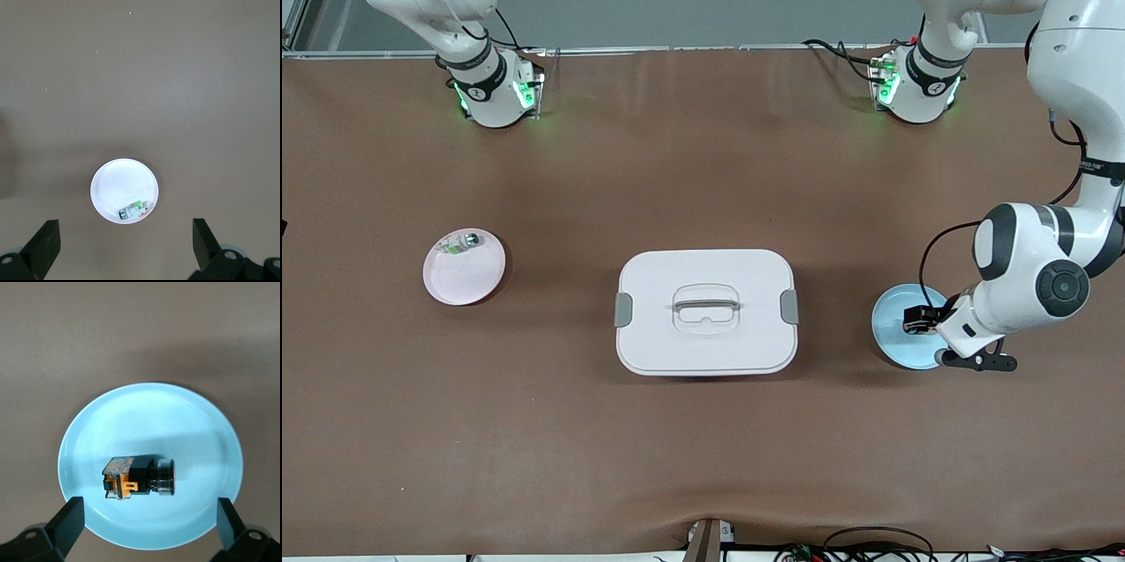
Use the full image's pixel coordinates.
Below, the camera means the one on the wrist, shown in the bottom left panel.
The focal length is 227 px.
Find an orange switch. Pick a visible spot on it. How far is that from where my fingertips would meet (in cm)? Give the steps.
Where the fingertips would meet: pixel (150, 509), depth ≈ 16.4 cm
Orange switch: pixel (139, 477), depth ≈ 20.8 cm
Forward = object depth - fingertip depth = 20.8 - 16.4 = 4.4 cm
Right of the fingertips ≈ -1.3 cm
Down from the fingertips ≈ -1.3 cm
Total distance = sqrt(forward^2 + right^2 + down^2) = sqrt(4.4^2 + (-1.3)^2 + (-1.3)^2) = 4.8 cm
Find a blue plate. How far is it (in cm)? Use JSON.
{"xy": [151, 410], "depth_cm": 22.5}
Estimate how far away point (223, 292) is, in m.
0.205
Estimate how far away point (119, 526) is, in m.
0.259
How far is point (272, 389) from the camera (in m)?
0.231
